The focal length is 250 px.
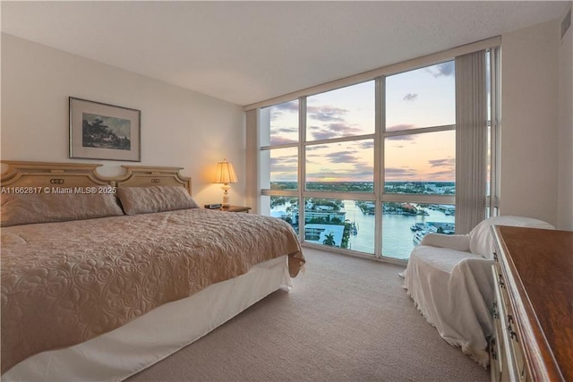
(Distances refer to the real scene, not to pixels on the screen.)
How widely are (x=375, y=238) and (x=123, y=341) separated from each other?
2995 mm

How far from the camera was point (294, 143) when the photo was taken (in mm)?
4250

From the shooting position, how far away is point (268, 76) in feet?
11.2

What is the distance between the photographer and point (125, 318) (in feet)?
4.09

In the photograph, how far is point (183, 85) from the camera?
3734 mm

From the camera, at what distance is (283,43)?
8.52 ft

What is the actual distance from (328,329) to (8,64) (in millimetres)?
3828

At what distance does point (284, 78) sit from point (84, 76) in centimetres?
240

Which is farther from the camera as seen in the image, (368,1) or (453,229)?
(453,229)

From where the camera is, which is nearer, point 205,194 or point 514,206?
point 514,206

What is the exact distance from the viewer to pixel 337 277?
283 cm

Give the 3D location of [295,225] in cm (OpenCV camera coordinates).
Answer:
(15, 61, 434)

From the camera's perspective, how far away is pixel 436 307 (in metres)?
1.79

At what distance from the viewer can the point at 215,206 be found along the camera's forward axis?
409 cm

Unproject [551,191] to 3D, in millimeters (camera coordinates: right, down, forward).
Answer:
(2404, 8, 2275)

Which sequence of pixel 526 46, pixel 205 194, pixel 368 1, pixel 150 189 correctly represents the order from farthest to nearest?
pixel 205 194, pixel 150 189, pixel 526 46, pixel 368 1

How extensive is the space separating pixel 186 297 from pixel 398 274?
239 centimetres

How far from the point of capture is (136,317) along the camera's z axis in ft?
4.26

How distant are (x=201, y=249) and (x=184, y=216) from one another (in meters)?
1.06

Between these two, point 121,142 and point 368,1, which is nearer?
point 368,1

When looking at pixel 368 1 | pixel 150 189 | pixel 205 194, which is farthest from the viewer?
pixel 205 194

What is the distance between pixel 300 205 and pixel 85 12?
3.34 metres

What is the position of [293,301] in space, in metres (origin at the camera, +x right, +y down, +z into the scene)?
(0.06, 1.01, 2.30)
